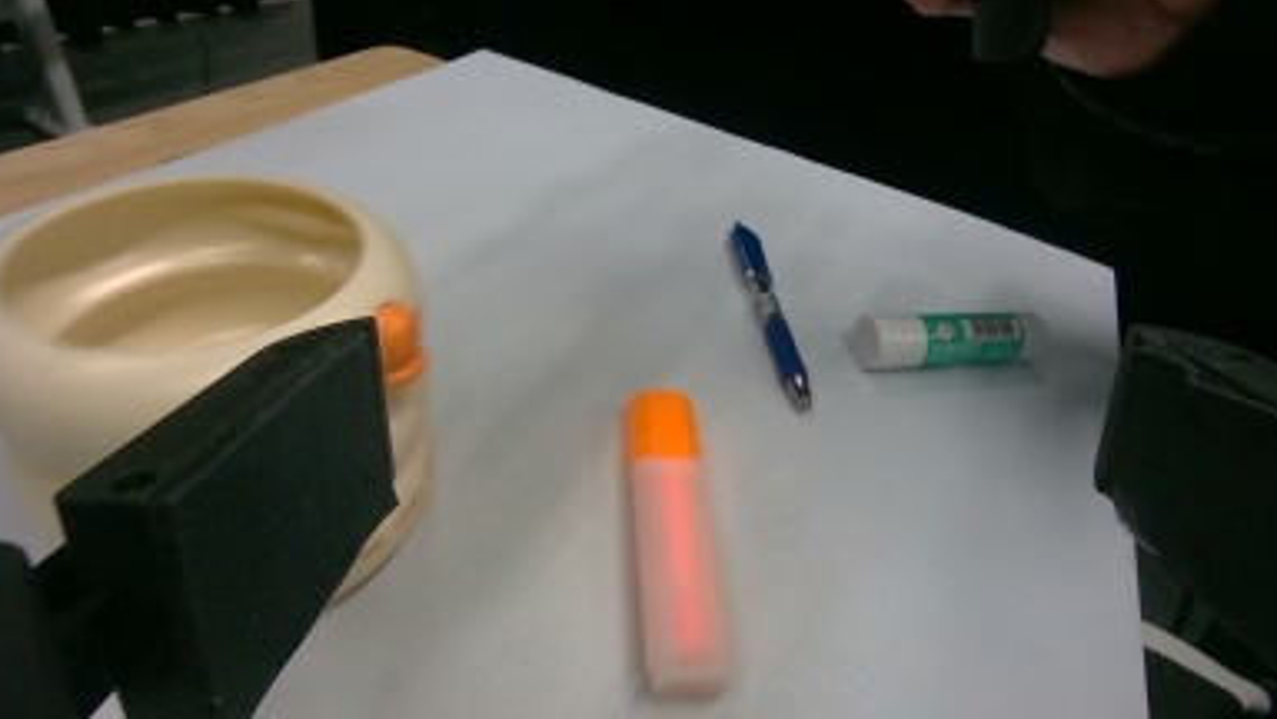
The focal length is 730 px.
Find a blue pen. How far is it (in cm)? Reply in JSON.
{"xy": [746, 244], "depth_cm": 40.2}
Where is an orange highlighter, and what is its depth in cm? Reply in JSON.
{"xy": [676, 567], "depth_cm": 22.6}
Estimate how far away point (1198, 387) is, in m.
0.072
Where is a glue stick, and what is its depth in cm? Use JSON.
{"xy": [896, 341], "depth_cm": 33.5}
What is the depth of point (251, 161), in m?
0.403
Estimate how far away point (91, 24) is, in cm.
189.9
